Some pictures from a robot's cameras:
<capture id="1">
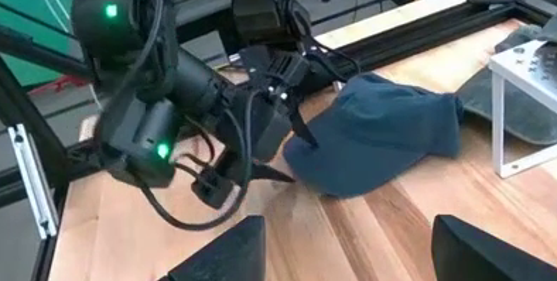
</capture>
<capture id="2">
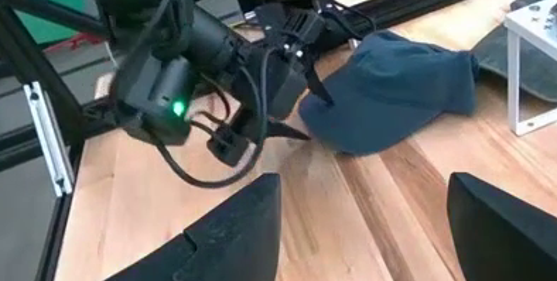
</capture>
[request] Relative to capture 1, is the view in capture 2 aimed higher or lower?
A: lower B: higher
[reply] A
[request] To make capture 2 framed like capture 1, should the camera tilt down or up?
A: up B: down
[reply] A
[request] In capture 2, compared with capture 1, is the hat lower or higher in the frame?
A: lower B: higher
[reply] B
